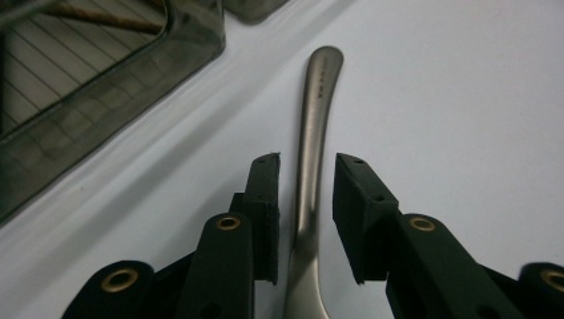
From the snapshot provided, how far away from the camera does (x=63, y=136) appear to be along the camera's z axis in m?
0.110

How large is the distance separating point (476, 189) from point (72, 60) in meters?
0.212

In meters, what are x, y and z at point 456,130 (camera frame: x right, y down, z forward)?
(0.092, -0.015, 0.151)

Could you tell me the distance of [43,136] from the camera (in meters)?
0.103

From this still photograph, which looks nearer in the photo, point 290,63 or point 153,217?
point 153,217

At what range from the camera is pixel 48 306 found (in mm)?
103

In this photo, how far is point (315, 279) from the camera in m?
0.112

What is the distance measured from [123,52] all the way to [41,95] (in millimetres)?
43

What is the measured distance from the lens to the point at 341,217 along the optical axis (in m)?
0.091

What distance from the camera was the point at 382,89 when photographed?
159 mm

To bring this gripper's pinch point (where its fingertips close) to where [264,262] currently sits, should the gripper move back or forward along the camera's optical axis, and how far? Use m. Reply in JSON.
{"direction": "back", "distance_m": 0.034}

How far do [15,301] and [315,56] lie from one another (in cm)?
16.9

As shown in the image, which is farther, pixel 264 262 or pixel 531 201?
pixel 531 201

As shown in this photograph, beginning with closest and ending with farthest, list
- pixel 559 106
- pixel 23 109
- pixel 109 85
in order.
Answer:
pixel 109 85 → pixel 23 109 → pixel 559 106

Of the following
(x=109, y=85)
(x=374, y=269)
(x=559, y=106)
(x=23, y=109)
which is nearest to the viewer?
(x=374, y=269)

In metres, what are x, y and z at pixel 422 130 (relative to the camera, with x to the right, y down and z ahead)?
(0.073, -0.015, 0.149)

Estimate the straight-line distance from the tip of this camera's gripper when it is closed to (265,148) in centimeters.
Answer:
3.3

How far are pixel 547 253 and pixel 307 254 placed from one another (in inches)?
4.21

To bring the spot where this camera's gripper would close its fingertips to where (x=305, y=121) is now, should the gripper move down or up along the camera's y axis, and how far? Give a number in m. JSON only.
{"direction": "up", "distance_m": 0.026}

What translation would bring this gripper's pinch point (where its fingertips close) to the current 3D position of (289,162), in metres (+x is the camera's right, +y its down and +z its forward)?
(-0.006, -0.006, 0.022)

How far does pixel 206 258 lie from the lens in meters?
0.058

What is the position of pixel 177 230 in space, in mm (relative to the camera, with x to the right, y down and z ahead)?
(-43, 29, 118)

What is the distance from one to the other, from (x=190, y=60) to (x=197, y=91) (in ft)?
0.050

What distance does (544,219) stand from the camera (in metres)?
0.133

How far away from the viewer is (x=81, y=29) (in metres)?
0.157

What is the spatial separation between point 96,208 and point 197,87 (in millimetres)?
73

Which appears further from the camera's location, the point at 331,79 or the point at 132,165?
the point at 331,79
